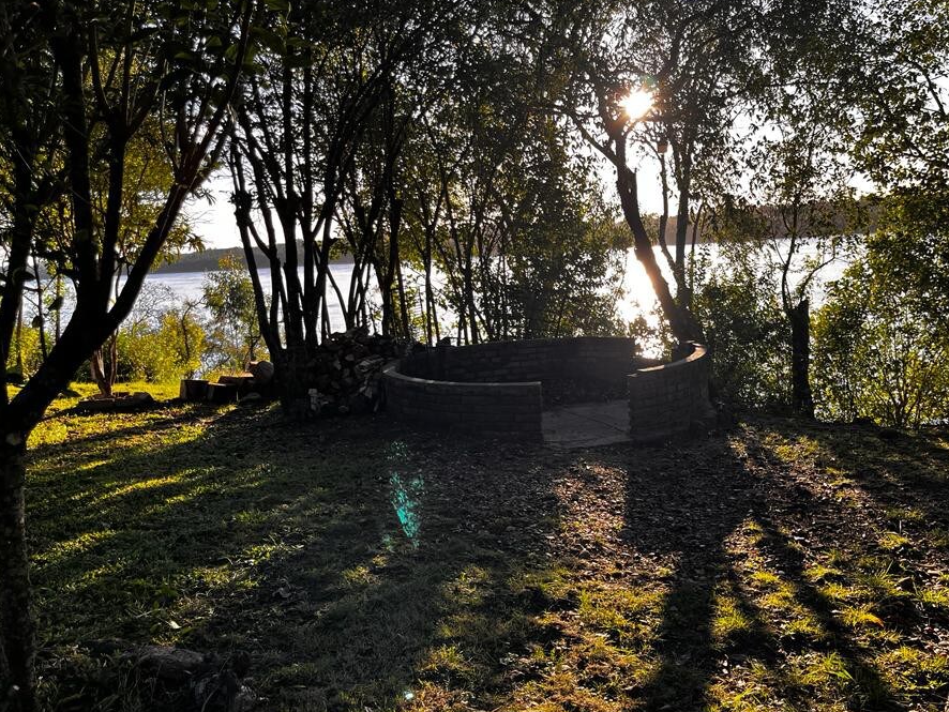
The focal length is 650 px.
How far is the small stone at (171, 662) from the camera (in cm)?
320.9
